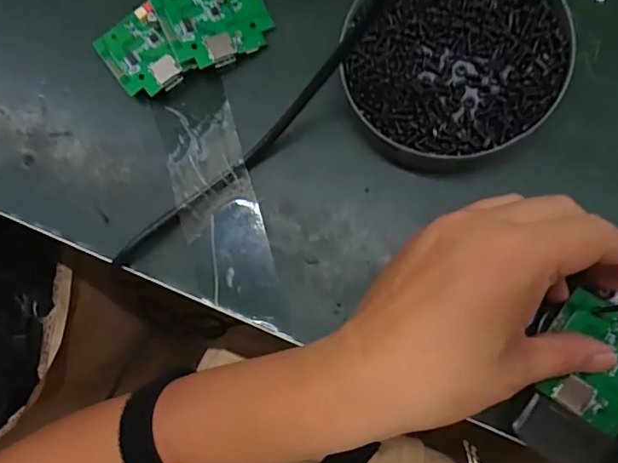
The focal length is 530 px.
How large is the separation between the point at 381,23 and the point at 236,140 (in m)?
0.098

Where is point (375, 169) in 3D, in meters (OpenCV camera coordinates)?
(0.036, -0.033, 0.303)

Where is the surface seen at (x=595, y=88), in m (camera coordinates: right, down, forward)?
(0.151, -0.074, 0.302)

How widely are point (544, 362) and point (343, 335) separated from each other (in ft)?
0.283

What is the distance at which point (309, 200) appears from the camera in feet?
0.987

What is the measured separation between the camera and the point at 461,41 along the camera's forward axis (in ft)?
0.971

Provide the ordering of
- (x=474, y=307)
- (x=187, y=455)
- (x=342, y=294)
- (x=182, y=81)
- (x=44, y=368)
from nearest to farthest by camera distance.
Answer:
1. (x=474, y=307)
2. (x=187, y=455)
3. (x=342, y=294)
4. (x=182, y=81)
5. (x=44, y=368)

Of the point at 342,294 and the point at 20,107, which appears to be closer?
the point at 342,294

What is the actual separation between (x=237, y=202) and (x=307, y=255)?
0.050 m

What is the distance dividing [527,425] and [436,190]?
129 millimetres

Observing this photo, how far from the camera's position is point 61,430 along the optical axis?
0.273 metres

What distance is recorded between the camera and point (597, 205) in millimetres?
284

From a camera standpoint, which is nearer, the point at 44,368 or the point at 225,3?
the point at 225,3

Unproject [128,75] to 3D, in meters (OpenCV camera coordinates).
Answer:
(-0.105, -0.089, 0.316)

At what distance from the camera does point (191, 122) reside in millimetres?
315

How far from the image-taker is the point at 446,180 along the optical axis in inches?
11.90

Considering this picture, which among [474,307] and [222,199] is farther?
[222,199]

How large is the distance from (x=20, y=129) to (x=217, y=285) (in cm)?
16.0

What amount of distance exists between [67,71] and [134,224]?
10.9cm

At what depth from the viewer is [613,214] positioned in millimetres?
279

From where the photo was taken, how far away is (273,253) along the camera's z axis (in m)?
0.295

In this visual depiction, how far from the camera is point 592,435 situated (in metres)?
0.241

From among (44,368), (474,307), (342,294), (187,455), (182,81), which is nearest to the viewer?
(474,307)
